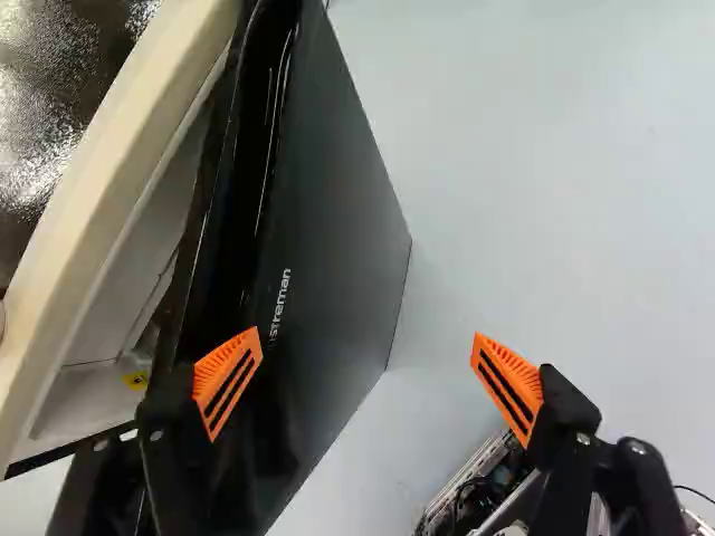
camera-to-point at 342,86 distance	10 inches
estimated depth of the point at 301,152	8 inches
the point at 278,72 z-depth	7 inches
